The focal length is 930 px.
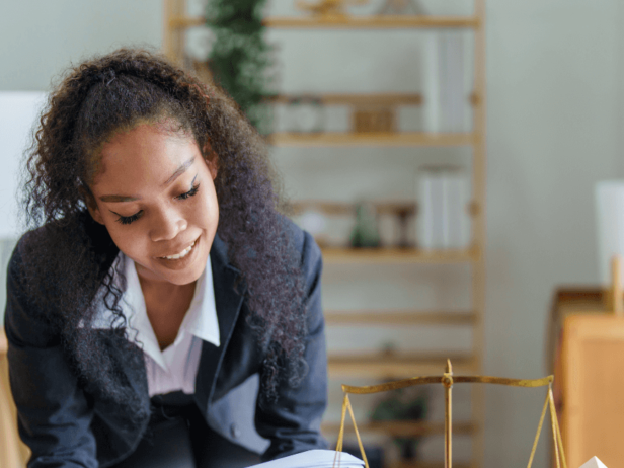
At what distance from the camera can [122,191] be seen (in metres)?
1.30

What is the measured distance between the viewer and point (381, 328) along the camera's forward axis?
137 inches

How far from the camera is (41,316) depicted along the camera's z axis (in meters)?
1.45

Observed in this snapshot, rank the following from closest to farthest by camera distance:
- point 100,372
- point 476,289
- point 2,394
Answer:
1. point 100,372
2. point 2,394
3. point 476,289

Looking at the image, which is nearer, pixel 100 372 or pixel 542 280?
pixel 100 372

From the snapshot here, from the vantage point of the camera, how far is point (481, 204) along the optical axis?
3.09m

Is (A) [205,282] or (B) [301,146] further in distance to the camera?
(B) [301,146]

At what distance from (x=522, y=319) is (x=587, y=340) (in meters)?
0.88

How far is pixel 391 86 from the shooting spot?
339 centimetres

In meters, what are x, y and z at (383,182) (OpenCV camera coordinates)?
(0.26, -0.19, 3.43)

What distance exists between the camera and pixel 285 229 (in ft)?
5.08

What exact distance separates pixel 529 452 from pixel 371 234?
101cm

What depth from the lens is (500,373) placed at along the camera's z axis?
3430 millimetres

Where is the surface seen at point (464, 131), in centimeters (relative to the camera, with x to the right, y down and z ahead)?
(52, -35, 314)

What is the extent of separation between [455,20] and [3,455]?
1.89 m

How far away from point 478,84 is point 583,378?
1076mm

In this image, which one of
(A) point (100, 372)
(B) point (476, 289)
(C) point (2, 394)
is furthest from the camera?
(B) point (476, 289)

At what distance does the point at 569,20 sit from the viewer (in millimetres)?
3277

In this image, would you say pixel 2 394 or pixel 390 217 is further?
pixel 390 217

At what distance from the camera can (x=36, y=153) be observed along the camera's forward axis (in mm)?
1448

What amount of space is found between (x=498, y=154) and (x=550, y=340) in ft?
2.41

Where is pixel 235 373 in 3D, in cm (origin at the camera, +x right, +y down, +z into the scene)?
(-12, 23, 152)

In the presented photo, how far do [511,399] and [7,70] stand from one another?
2.23 m
